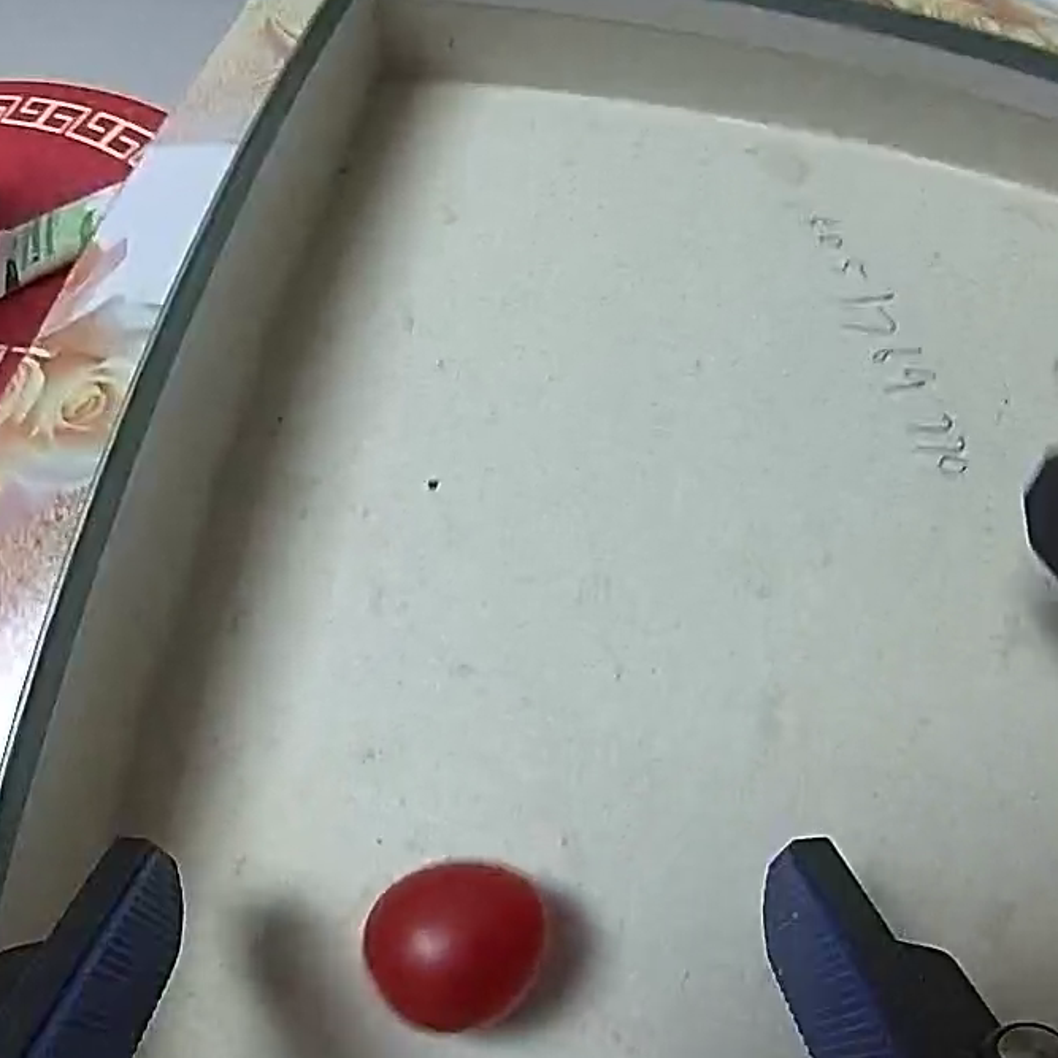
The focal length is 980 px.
from the camera's view, the white tray near x=616, y=365 is, relative to the red tomato near x=457, y=938, on the right.
In image terms, the vertical direction the white tray near x=616, y=365 must move to reach the red tomato near x=457, y=938 is down.
